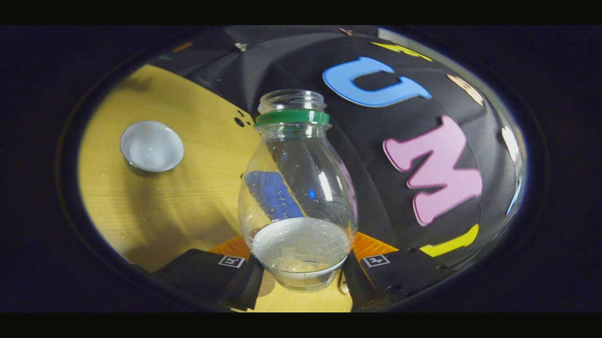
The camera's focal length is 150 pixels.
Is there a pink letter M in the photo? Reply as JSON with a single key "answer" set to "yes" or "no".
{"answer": "yes"}
Measure the straight-line distance from the surface at (174, 158) to the desk seen at (188, 197). In mm, please. Roughly is fine. Answer in JSON.
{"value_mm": 60}
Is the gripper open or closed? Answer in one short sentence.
The gripper is partly open, with its fingers on either side of the bottle.
What's the camera's distance to the desk seen at (188, 197)? In mm, please. Roughly is fine. Answer in JSON.
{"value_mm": 138}
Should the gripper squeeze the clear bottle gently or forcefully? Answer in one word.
Gently
Under 42mm from the camera, the surface at (292, 276)? Answer in JSON.
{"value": false}
